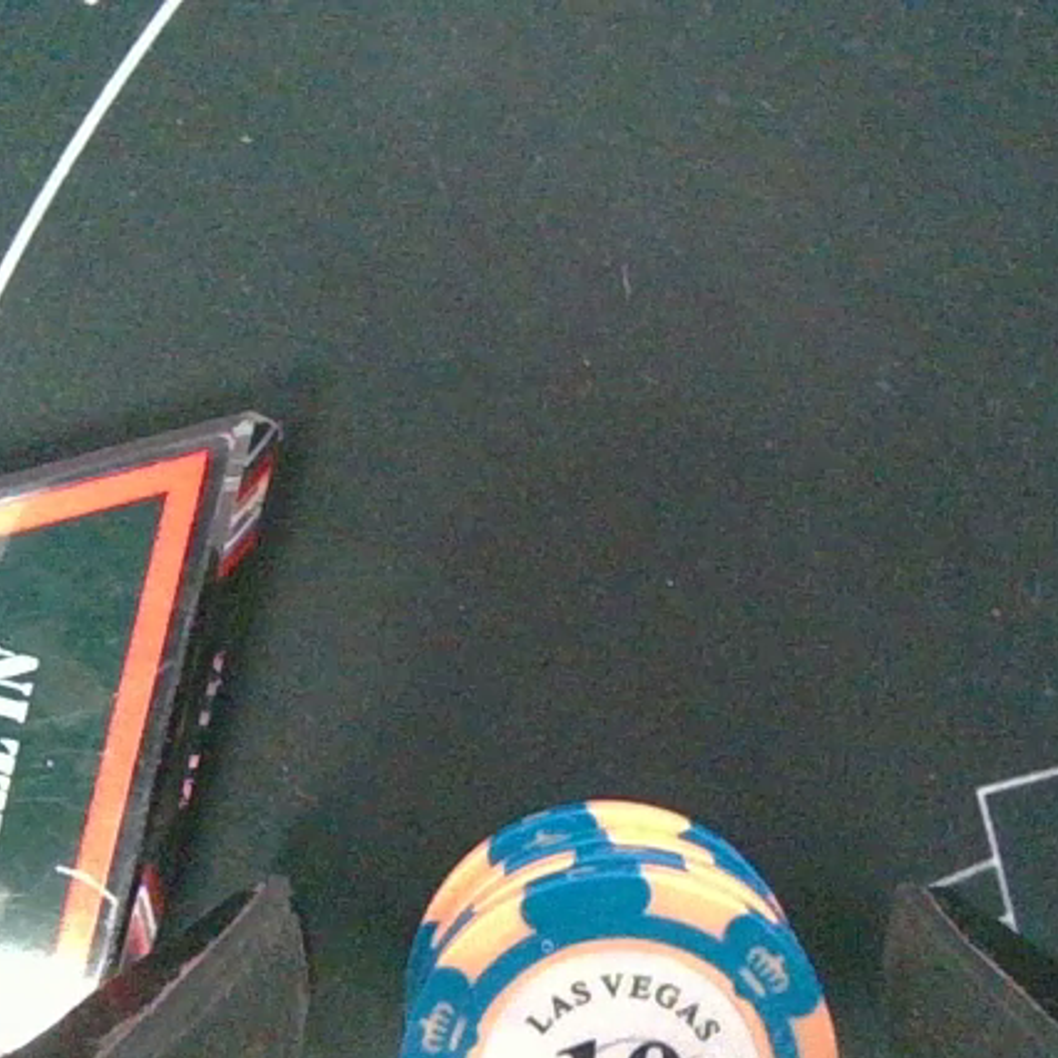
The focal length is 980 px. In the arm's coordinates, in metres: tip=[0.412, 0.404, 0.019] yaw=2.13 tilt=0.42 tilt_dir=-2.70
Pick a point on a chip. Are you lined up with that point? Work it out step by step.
Chip: pixel (622, 1029)
Where the gripper would land: (594, 937)
Error right in the image ~ 0.001 m
Error up in the image ~ -0.004 m
Image right, in the arm's axes = (cos(yaw), sin(yaw)) = (cos(2.13), sin(2.13)) = (-0.531, 0.848)
Image up, in the arm's axes = (-sin(yaw), cos(yaw)) = (-0.848, -0.531)
Move = error right * image right + error up * image up = 0.001 * (-0.531, 0.848) + (-0.004) * (-0.848, -0.531) = (0.003, 0.003) m
New position = tip + move = (0.412, 0.404) + (0.003, 0.003) = (0.415, 0.407) m
Distance to move = sqrt(0.003**2 + 0.003**2) = 0.004 m
Lined up (within 0.02 m)? 0.004 < 0.02, so yes
